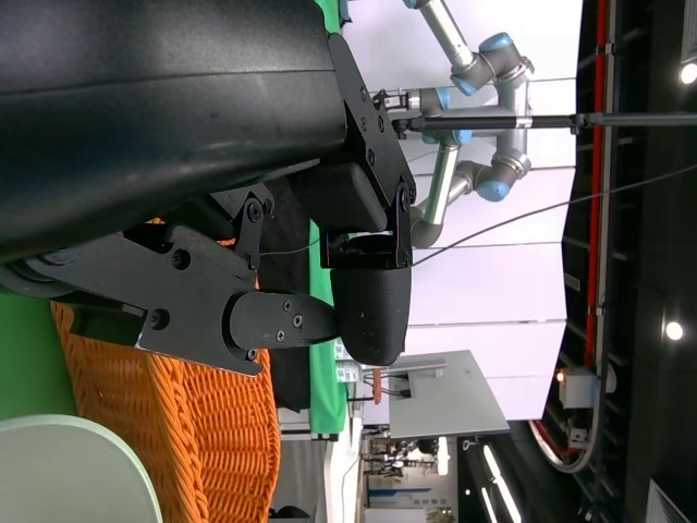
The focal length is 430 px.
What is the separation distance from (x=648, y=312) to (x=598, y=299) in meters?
0.425

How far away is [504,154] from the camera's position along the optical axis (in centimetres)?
160.0

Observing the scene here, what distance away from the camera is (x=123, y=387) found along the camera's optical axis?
0.263m

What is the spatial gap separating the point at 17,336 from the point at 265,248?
0.653m

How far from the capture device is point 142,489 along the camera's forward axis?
0.635ft

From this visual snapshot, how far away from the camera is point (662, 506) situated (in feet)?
11.073

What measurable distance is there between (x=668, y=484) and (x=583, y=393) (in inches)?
39.32

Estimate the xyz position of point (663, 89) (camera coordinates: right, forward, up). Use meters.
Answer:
(2.181, 2.971, 1.223)

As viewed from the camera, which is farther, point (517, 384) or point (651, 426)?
point (651, 426)

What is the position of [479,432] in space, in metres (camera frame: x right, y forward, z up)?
(0.370, 1.261, -0.503)

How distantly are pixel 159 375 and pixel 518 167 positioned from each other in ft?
5.275

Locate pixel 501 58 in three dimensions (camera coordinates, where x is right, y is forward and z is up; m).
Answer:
(0.513, 1.484, 0.719)

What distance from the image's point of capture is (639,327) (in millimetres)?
3471

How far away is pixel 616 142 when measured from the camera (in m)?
3.299

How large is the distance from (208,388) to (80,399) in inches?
5.89

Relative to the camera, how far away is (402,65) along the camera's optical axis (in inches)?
71.68

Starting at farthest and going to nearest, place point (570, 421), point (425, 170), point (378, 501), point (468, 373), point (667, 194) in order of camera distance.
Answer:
1. point (378, 501)
2. point (570, 421)
3. point (667, 194)
4. point (425, 170)
5. point (468, 373)

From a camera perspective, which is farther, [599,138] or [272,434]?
[599,138]

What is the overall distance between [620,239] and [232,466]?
398.0 centimetres

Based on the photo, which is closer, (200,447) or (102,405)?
(102,405)

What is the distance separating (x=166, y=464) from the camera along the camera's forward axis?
0.865 feet

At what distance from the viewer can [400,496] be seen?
5.035 m

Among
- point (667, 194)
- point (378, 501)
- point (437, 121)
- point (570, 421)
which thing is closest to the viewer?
point (437, 121)
